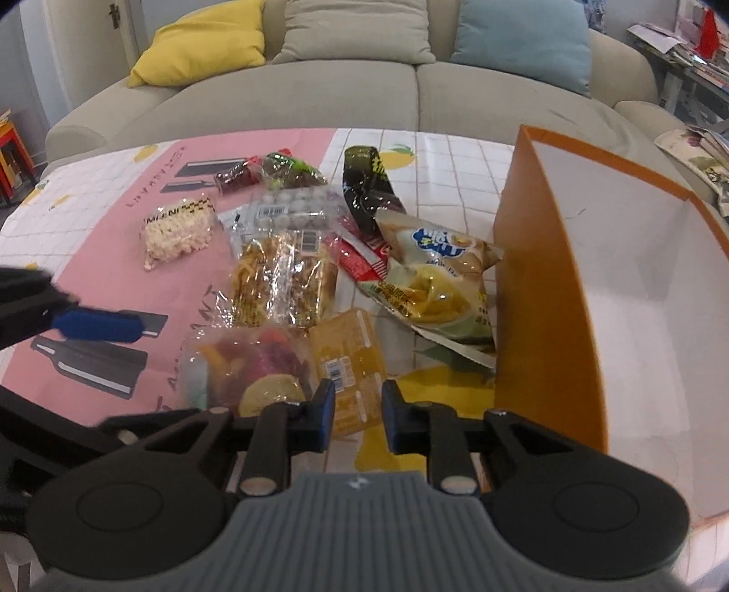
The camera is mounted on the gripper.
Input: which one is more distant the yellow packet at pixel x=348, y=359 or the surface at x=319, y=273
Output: surface at x=319, y=273
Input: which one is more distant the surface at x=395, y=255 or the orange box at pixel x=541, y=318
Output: surface at x=395, y=255
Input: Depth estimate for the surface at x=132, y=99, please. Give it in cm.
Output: 67.4
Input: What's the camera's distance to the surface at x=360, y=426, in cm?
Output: 16.9
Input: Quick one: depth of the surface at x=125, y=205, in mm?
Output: 374
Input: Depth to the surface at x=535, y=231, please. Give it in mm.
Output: 185
